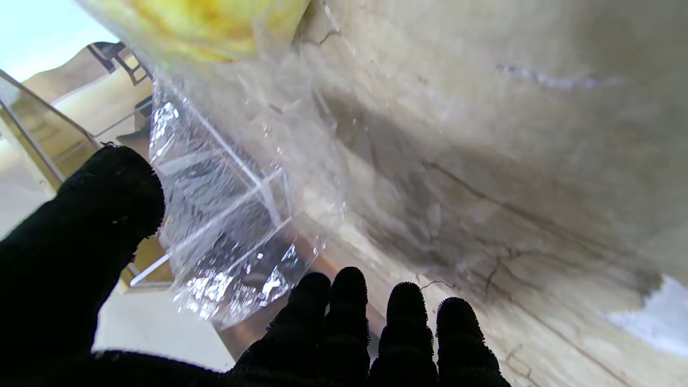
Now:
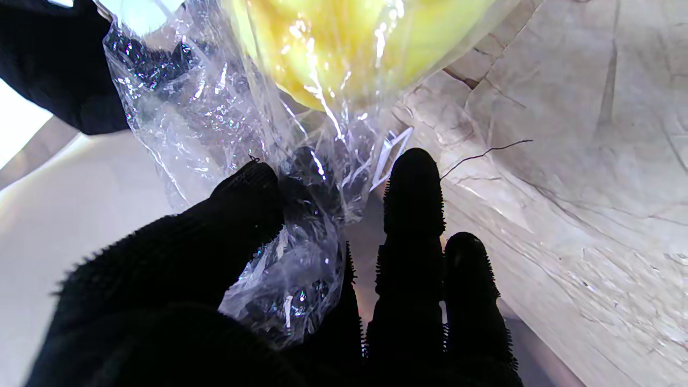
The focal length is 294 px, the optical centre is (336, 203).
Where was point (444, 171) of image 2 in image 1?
[309, 208]
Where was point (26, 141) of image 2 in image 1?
out of view
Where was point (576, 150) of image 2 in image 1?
[372, 180]
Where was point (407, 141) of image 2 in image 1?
[283, 180]
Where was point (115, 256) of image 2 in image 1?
on the gripper
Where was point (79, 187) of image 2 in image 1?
out of view
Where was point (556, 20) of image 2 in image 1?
[313, 61]
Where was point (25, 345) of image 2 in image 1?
out of view
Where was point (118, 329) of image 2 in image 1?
on the gripper
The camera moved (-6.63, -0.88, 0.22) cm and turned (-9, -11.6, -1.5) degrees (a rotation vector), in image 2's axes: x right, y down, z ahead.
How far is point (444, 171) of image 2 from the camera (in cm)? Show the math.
Same point in image 1: (309, 208)
Lens distortion: small
Corrected for the turn = (309, 208) rotated by (9, 11.6, 1.5) degrees = (369, 161)
Disparity in x = 369 − 444 = -75 px
Pixels from centre = 369 − 336 = 33 px
Depth = (focal length × move right − pixels from centre × move ahead) / disparity = (294 × (-6.63) − 33 × 0.22) / (-75) = (-1949.22 − 7.26) / (-75) = -1956.48 / (-75) = 26.1 cm
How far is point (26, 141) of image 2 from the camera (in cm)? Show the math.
Same point in image 1: out of view, so can't triangulate
Depth by eye ≈ 94.1 cm
